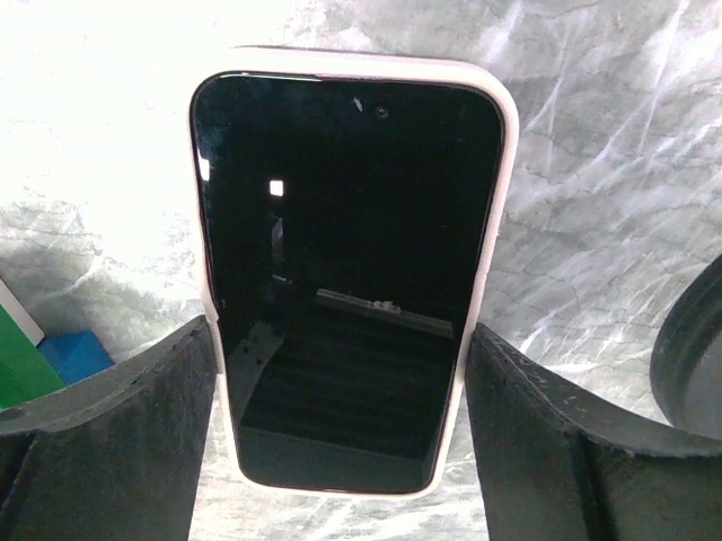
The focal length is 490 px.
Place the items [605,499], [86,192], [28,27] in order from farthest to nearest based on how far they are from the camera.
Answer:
[86,192]
[28,27]
[605,499]

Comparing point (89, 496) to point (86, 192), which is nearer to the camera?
point (89, 496)

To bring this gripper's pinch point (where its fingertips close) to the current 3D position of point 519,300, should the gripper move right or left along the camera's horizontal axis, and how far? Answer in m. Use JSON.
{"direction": "right", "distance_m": 0.052}

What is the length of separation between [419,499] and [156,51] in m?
0.186

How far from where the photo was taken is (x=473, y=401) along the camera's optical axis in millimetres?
135

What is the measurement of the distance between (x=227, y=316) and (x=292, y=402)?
1.47 inches

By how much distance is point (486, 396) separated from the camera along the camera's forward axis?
12.0 cm

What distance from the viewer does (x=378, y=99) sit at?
4.16 inches

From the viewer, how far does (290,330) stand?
0.456 ft

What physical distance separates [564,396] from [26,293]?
0.498 feet

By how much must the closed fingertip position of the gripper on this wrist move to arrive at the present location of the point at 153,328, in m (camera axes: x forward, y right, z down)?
(0.005, -0.061, 0.000)

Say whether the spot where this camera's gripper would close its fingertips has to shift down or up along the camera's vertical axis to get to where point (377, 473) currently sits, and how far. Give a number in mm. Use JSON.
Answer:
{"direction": "down", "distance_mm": 54}

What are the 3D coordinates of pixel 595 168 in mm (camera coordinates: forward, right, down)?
(123, 60, -26)

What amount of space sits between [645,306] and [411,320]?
74mm

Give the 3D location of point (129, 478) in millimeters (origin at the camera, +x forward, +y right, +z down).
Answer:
(86, -41, 37)

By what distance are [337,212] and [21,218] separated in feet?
0.291

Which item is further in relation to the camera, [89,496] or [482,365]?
[482,365]

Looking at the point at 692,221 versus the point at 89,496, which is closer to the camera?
the point at 89,496

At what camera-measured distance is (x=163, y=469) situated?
100mm

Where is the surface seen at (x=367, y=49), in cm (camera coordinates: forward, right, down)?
(10.9, 0.1, -5.0)

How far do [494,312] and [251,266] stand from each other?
2.91 inches

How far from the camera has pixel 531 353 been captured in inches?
6.20

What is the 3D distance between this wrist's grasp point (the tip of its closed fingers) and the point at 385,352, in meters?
0.015

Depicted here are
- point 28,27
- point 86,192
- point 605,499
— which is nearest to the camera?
point 605,499

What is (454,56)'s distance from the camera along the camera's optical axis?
0.110 m

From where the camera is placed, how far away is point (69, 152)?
12.3cm

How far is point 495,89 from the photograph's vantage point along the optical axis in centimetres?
10.5
